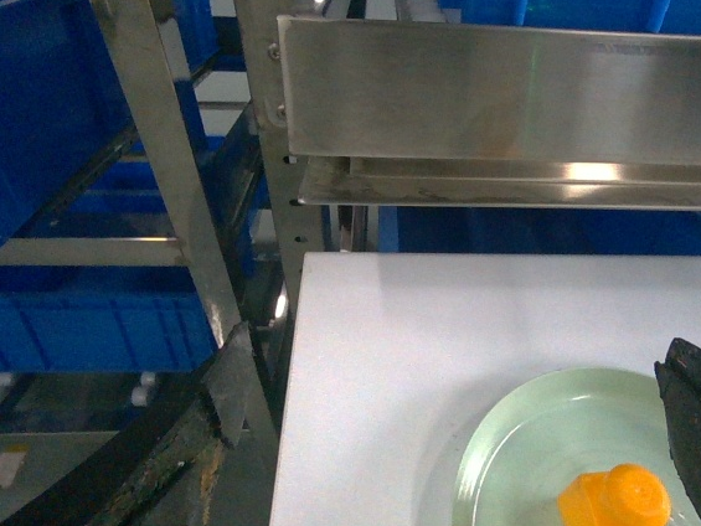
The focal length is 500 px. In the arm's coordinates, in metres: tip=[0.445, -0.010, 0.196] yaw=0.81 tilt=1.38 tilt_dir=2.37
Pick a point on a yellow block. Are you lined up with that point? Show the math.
Yellow block: pixel (617, 505)
Spot straight below the gripper: below the image
Gap right in the image ≈ 0.080 m
Gap up in the image ≈ 0.021 m
Image right, in the arm's axes = (cos(yaw), sin(yaw)) = (cos(0.81), sin(0.81)) = (0.689, 0.724)
Image up, in the arm's axes = (-sin(yaw), cos(yaw)) = (-0.724, 0.689)
Move = gap right * image right + gap up * image up = 0.080 * (0.689, 0.724) + 0.021 * (-0.724, 0.689) = (0.040, 0.072) m
Target = tip + move = (0.445, -0.010) + (0.040, 0.072) = (0.485, 0.062) m
Distance to move = sqrt(0.040^2 + 0.072^2) = 0.082 m
Lined up (within 0.02 m)? 0.082 >= 0.02, so no
